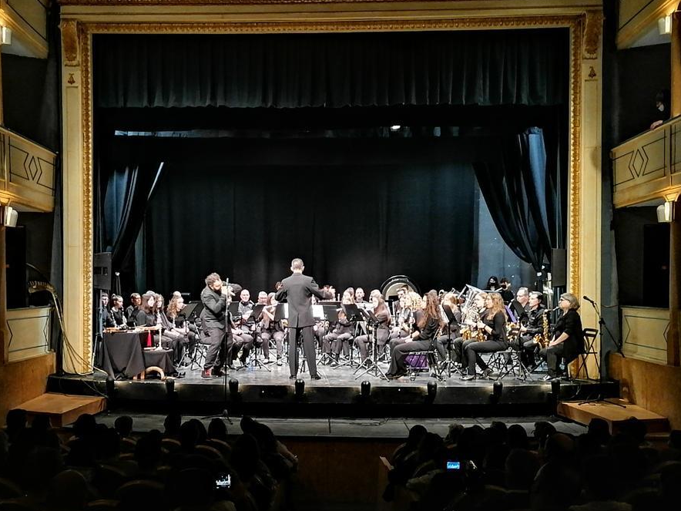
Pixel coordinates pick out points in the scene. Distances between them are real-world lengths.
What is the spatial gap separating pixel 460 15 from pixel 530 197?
2.97m

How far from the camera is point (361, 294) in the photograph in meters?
12.3

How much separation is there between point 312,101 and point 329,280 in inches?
243

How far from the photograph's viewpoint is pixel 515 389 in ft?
28.5

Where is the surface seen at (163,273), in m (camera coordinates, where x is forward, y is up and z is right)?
(15.06, -0.42, -4.05)

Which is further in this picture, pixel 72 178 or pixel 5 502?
pixel 72 178

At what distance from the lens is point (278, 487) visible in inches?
191

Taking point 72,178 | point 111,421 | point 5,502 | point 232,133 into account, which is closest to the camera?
point 5,502

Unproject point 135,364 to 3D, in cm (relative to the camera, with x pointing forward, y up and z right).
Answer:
(893, -149, -279)

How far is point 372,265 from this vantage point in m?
15.3

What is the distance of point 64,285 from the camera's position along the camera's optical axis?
31.9 ft

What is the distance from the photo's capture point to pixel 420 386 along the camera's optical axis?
860 centimetres

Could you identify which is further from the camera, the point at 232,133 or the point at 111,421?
the point at 232,133

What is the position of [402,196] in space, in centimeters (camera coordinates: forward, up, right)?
(1537, 136, 141)

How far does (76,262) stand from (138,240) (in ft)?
16.6

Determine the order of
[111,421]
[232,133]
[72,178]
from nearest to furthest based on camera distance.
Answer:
1. [111,421]
2. [72,178]
3. [232,133]

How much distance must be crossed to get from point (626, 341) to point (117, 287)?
813cm

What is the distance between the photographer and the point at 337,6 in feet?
31.8

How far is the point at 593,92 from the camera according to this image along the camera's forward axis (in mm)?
9822

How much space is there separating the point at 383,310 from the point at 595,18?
5.18 metres

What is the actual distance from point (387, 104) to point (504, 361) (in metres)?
4.70

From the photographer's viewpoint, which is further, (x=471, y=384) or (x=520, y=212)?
(x=520, y=212)

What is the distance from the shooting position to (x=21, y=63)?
978cm
